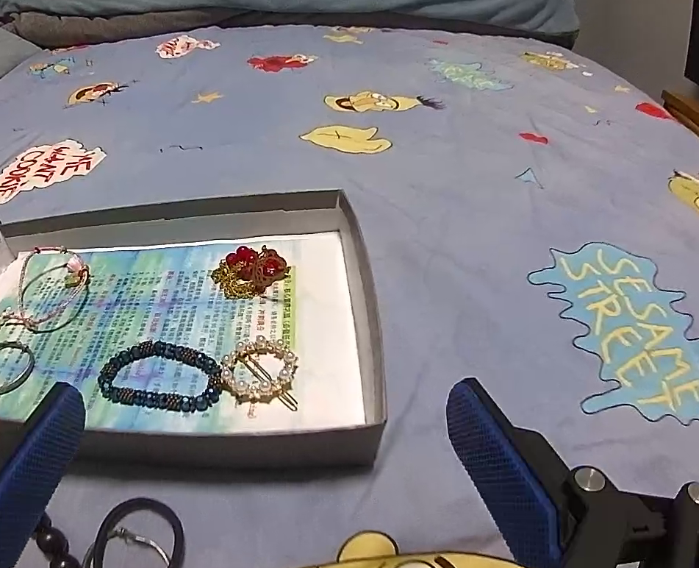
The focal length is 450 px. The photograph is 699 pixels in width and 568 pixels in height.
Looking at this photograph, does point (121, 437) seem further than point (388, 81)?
No

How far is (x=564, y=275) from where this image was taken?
30.3 cm

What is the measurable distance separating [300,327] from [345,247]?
72 millimetres

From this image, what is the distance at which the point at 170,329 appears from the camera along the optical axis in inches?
10.06

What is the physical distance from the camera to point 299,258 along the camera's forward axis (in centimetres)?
30.9

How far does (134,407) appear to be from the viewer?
21.0 cm

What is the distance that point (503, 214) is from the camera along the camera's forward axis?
0.362m

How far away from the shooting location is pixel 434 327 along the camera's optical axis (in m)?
0.264

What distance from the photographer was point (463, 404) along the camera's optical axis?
0.109m

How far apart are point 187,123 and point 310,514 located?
1.640 feet

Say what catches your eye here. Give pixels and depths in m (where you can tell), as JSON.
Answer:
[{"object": "black hair tie", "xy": [139, 564]}, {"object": "blue cartoon bedspread", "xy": [488, 193], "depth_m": 0.389}, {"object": "pearl ring clip", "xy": [264, 369]}, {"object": "folded blanket", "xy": [304, 1], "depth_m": 1.018}, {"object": "dark blue beaded bracelet", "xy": [157, 377]}]

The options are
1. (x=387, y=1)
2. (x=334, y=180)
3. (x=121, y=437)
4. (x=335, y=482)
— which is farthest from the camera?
(x=387, y=1)

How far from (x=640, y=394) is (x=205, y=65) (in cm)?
83.3

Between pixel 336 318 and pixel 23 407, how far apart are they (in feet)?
0.624

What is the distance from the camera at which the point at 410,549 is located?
0.166 meters

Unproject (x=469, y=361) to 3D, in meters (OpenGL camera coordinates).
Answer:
(0.068, -0.043, -0.245)

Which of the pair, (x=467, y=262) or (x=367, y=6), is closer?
(x=467, y=262)

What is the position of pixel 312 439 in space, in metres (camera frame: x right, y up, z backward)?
(-0.013, -0.061, -0.171)
